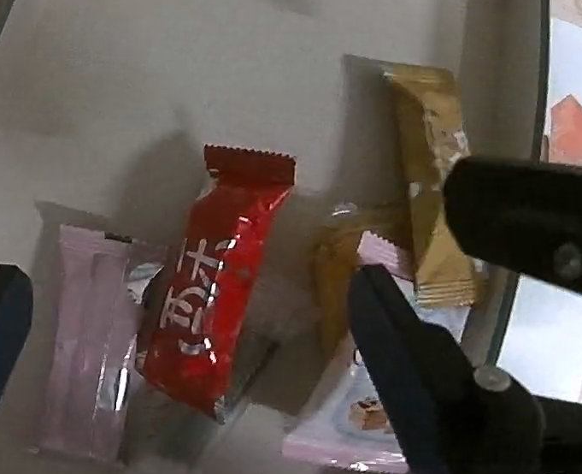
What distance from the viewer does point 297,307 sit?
7.87 inches

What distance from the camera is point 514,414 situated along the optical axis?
2.97 inches

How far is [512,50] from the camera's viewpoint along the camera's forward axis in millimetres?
214

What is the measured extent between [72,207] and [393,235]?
120 mm

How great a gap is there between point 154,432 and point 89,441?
0.084 ft

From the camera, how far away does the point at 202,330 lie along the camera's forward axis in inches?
6.71

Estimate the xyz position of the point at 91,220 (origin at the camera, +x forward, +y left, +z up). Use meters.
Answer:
(0.188, 0.074, 0.005)

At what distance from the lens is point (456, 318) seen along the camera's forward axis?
0.187 m

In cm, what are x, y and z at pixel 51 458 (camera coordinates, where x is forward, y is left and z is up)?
(18.5, 9.0, -9.4)

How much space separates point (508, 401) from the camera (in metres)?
0.078

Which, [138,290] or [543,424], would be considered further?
[138,290]

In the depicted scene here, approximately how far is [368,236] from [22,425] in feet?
0.495

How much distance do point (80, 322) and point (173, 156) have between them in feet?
0.233

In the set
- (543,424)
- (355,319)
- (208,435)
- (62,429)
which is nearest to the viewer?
(543,424)

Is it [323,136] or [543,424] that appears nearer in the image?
[543,424]

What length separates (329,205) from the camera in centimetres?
20.4

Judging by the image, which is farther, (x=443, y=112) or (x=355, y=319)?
(x=443, y=112)

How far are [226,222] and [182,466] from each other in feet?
0.333

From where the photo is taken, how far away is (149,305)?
7.16 inches

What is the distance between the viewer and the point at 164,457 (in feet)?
0.633

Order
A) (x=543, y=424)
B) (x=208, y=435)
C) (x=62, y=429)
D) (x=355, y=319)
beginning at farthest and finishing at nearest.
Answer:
(x=208, y=435) → (x=62, y=429) → (x=355, y=319) → (x=543, y=424)

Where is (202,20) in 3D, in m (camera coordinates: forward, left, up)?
(0.194, 0.034, 0.086)

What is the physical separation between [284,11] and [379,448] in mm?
173
